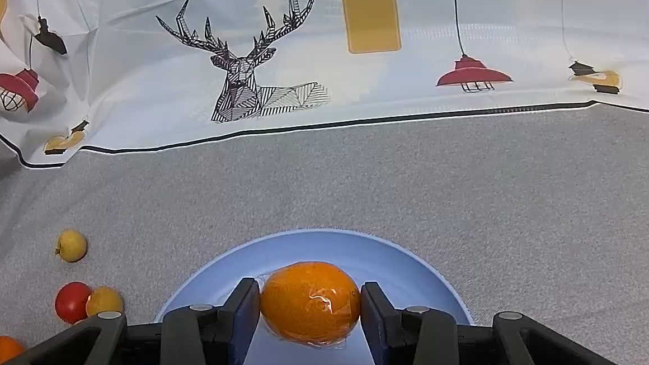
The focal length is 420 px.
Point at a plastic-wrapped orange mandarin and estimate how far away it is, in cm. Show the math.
Location: (310, 302)
Edge pixels: (309, 261), (309, 345)
Apparent size = 345 - 261 = 84 px
Physical size: about 2.8 cm
Depth = focal length * physical size / apparent size = 420 * 2.8 / 84 = 14.0 cm
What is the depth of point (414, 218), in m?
0.297
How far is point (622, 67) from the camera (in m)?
0.365
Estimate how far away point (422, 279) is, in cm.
24.4
